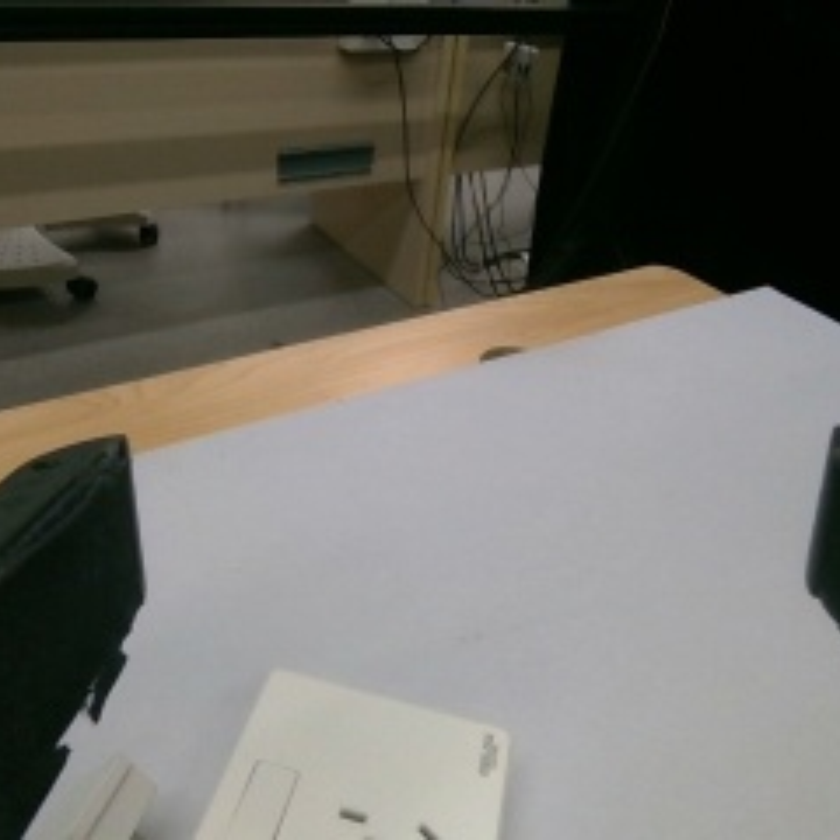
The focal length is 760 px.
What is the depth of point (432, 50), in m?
1.464
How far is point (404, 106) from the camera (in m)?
1.509
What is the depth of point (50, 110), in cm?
121.4
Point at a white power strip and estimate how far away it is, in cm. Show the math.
Position in the image: (355, 764)
Opposite edges: (232, 756), (505, 756)
Apparent size = 505 - 232 = 273 px
Actual size ~ 8.7 cm
Distance from the camera = focal length * actual size / apparent size = 760 * 8.7 / 273 = 24.2 cm
